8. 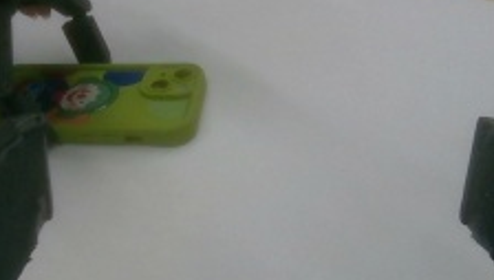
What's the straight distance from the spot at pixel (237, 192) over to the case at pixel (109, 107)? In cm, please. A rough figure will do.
10
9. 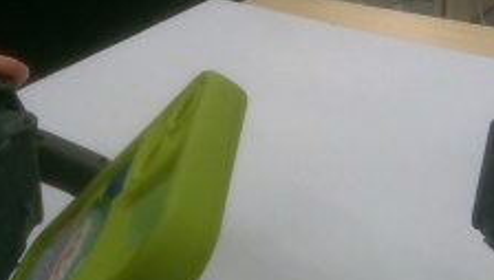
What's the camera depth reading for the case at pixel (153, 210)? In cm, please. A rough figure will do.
11
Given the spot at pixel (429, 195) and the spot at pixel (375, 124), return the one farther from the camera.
spot at pixel (375, 124)
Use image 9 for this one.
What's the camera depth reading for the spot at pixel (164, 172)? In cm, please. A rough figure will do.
12
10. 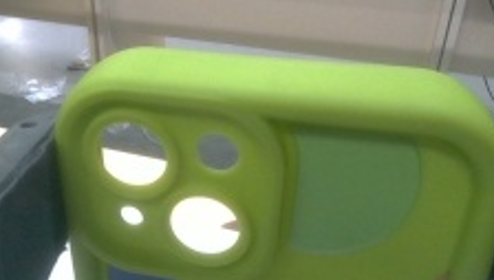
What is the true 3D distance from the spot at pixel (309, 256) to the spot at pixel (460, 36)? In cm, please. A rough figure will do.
157
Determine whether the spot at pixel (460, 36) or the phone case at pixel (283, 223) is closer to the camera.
phone case at pixel (283, 223)
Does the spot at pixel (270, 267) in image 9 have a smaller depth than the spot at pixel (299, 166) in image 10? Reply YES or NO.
NO
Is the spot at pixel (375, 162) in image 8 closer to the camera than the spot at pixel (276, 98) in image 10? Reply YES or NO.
NO
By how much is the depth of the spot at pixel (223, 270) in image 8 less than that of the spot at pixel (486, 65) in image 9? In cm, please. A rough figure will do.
17
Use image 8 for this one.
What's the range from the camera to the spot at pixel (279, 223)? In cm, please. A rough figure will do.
24
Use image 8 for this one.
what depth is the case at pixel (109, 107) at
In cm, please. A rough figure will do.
29
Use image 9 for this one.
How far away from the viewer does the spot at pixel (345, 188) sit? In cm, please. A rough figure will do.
30
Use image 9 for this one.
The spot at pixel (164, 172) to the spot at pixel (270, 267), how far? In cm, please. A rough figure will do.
16
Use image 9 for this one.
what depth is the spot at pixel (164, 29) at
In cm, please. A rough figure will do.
56
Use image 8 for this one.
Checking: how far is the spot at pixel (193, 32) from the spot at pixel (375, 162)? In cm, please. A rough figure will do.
19
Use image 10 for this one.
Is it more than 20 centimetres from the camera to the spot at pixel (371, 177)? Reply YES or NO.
NO
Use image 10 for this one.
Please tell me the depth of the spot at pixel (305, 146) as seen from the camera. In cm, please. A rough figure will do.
8
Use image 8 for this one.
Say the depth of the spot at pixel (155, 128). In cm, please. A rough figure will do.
28
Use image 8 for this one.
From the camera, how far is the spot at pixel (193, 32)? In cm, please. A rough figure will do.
39
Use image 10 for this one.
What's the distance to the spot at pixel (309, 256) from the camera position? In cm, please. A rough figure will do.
9
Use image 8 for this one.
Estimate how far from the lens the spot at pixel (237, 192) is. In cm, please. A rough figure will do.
25
